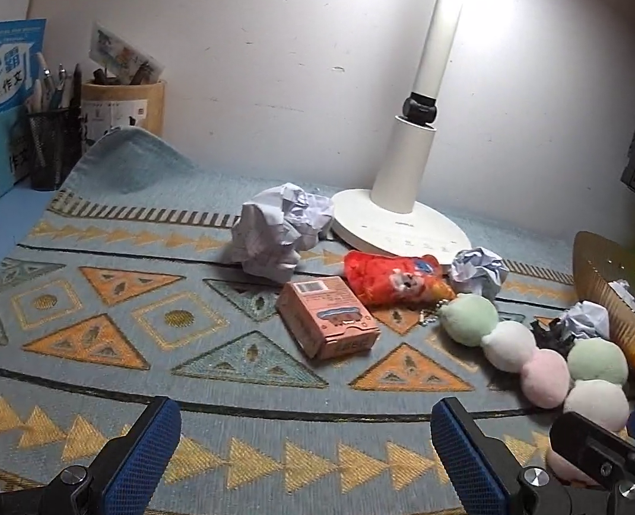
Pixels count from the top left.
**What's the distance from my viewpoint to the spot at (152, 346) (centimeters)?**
18.9cm

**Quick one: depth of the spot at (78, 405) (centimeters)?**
14.3cm

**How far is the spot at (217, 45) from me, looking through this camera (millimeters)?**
350mm

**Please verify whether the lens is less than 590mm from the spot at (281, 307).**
yep

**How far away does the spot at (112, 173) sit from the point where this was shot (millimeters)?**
322mm

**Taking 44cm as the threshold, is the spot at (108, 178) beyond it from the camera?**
nope

